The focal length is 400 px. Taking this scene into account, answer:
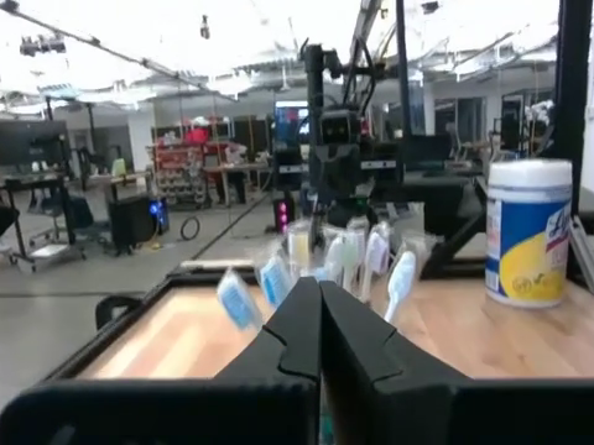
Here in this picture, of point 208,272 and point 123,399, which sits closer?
point 123,399

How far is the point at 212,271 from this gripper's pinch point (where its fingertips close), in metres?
0.84

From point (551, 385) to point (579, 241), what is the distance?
0.86 metres

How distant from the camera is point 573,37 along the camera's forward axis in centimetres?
65.8

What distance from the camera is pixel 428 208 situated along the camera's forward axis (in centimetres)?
124.8

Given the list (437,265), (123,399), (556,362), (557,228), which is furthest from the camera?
(437,265)

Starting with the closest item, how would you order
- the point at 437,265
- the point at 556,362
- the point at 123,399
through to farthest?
the point at 123,399 → the point at 556,362 → the point at 437,265

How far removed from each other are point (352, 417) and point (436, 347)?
0.56m

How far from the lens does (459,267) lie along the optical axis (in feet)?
2.78

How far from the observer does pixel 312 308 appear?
3.36 inches

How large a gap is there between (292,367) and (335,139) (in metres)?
0.56

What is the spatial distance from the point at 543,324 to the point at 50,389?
2.409 feet

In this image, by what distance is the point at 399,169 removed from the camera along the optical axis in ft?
1.93

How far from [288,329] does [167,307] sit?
2.479 ft

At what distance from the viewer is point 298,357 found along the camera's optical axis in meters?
0.06

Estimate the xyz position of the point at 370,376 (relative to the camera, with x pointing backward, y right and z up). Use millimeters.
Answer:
(-62, 11, -24)

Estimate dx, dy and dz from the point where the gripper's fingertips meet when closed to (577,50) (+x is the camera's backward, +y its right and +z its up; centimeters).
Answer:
(-55.3, 44.6, 29.9)

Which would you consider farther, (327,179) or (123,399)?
(327,179)

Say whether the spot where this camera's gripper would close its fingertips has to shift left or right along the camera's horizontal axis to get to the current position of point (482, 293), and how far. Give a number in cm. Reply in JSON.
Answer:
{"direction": "right", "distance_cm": 33.9}

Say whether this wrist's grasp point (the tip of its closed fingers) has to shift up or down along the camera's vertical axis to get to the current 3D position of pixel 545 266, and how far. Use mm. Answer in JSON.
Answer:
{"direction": "down", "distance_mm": 51}

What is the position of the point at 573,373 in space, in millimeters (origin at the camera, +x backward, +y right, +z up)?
(-501, 340, -187)

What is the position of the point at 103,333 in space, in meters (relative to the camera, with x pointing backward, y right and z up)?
(-0.629, -0.313, -0.179)

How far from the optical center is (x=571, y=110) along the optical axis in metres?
0.69

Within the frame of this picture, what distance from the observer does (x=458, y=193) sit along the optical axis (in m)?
1.22

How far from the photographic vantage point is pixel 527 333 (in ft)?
1.99

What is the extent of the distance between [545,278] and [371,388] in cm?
72.8

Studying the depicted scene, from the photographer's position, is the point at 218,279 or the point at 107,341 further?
the point at 218,279
